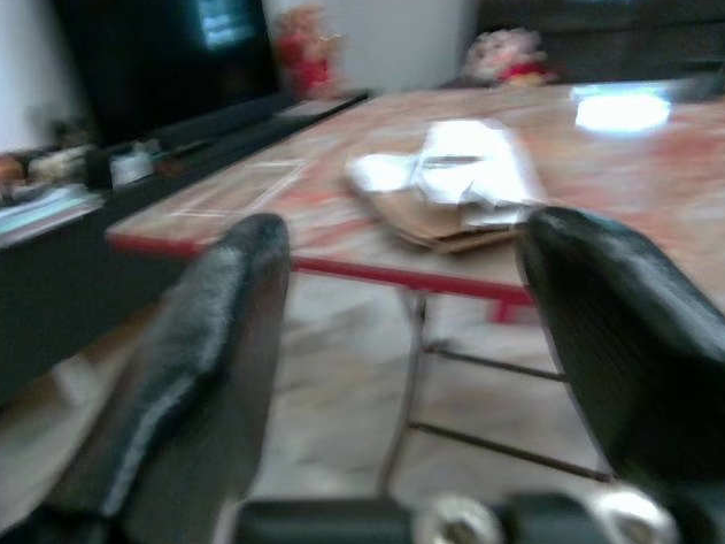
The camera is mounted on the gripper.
Measured from the camera, the farther of pixel (650, 208) and pixel (586, 390) is pixel (650, 208).
Of pixel (556, 345) and pixel (18, 197), the more distant from the viewpoint is pixel (18, 197).
Pixel (541, 236) is at a depth of 8.8 cm.
A straight line from pixel (556, 345) to pixel (495, 260) would be 29.3 cm long.
The depth at pixel (665, 211) is 42.3 cm.
The direct distance between pixel (650, 208) and pixel (665, 211) works out to 1.2 cm.
Pixel (495, 260) lies at roughly 37.1 cm from the camera.
